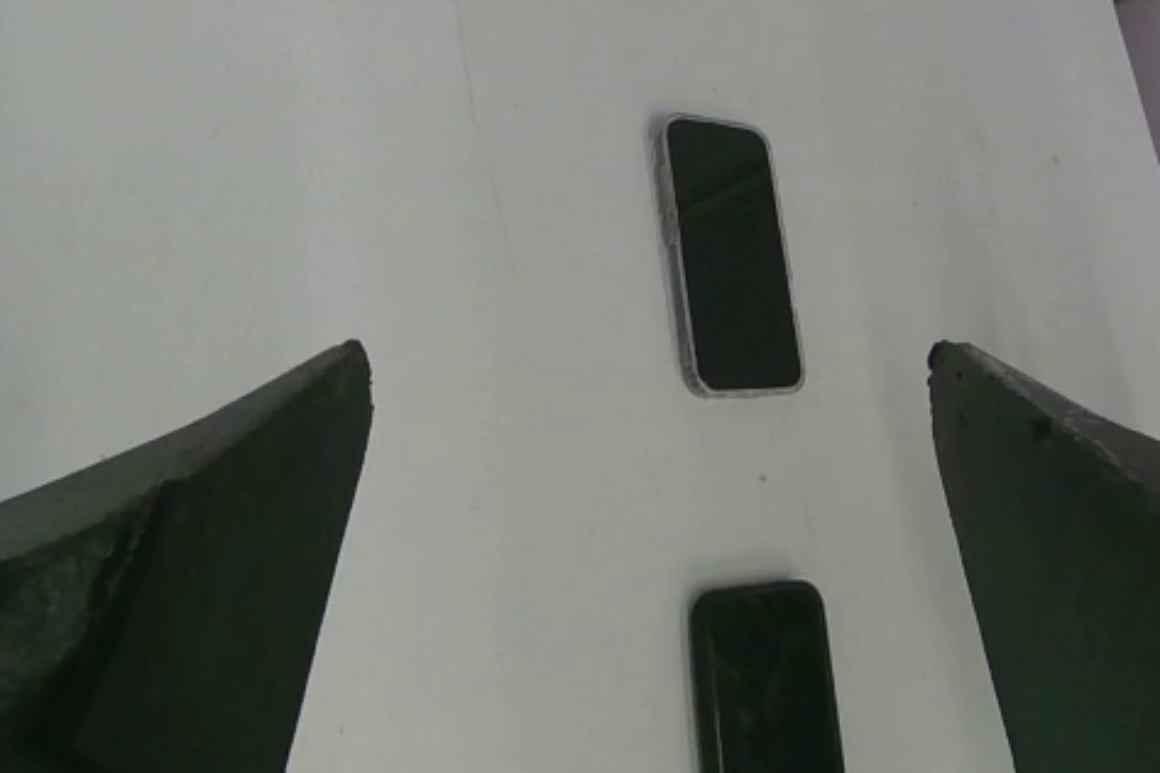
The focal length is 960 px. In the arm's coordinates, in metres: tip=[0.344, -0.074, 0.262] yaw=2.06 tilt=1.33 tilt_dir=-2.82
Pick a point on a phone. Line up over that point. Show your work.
Phone: at (772, 752)
Going straight down, the gripper lands at: (263, 525)
Error right in the image: about 0.234 m
Error up in the image: about -0.085 m
Image right, in the arm's axes = (cos(yaw), sin(yaw)) = (cos(2.06), sin(2.06)) = (-0.470, 0.883)
Image up, in the arm's axes = (-sin(yaw), cos(yaw)) = (-0.883, -0.470)
Move = error right * image right + error up * image up = 0.234 * (-0.470, 0.883) + (-0.085) * (-0.883, -0.470) = (-0.035, 0.247) m
New position = tip + move = (0.344, -0.074) + (-0.035, 0.247) = (0.309, 0.173) m
Distance to move = sqrt((-0.035)^2 + 0.247^2) = 0.249 m
Lined up to begin with (within 0.02 m)? 0.249 >= 0.02, so no
